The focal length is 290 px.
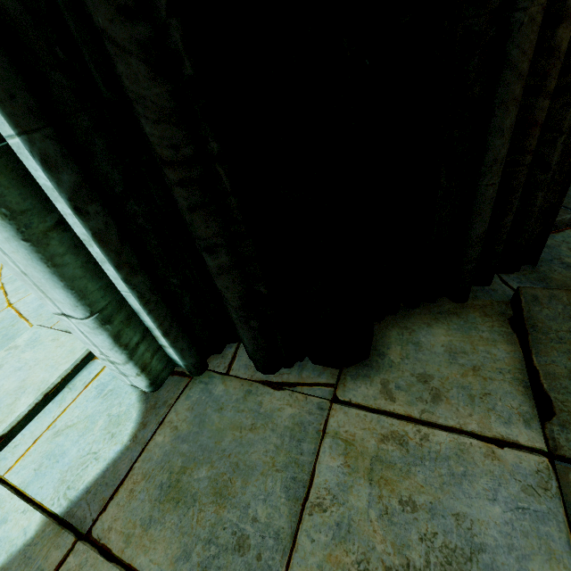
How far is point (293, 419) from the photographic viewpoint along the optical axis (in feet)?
4.31

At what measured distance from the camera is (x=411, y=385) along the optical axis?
130 centimetres

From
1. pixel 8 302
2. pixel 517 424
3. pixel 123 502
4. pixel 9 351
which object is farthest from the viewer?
pixel 8 302

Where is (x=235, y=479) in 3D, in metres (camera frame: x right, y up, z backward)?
(-0.21, -0.80, -1.17)

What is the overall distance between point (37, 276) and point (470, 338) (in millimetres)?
1931

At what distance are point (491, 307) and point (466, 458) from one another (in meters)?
0.84

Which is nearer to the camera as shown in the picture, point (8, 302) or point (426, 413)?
point (426, 413)

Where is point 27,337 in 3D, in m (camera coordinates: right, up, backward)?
(-1.94, -0.39, -2.14)

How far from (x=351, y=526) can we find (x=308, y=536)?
0.50 ft

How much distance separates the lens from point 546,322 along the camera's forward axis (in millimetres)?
1288

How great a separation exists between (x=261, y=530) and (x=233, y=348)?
896 millimetres

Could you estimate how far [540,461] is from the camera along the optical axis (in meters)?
1.00

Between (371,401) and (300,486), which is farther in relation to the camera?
(371,401)

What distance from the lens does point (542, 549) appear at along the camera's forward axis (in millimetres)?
842

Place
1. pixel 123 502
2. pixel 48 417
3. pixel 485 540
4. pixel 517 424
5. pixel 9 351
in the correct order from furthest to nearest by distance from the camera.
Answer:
pixel 9 351 > pixel 48 417 > pixel 123 502 > pixel 517 424 > pixel 485 540

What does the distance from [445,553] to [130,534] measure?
1.12 metres

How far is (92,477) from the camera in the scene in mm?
1310

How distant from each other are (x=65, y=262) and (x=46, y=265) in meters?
0.06

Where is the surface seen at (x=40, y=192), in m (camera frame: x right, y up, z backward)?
(-0.89, 0.34, -1.03)

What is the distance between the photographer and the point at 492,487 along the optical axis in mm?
971

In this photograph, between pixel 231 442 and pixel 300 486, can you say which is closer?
pixel 300 486

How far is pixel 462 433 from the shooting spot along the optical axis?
3.71 feet

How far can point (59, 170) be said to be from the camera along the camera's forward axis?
91cm
